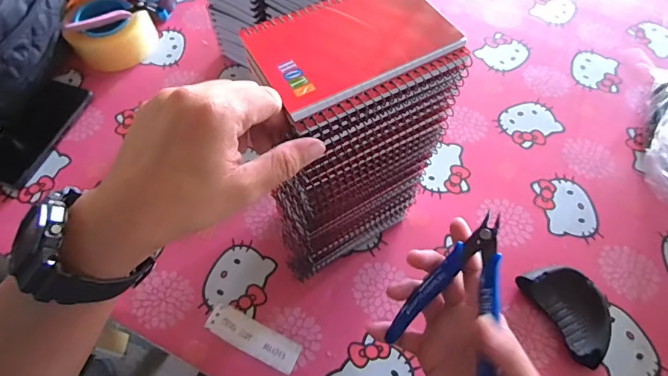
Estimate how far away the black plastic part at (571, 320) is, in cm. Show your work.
Opposite edges: (521, 274), (595, 369)
True size: about 13.2 cm
Apparent size = sqrt((595 - 521)^2 + (369 - 274)^2) = 120 px
Focal length: about 410 px
Distance from the camera = focal length * true size / apparent size = 410 * 13.2 / 120 = 45.1 cm
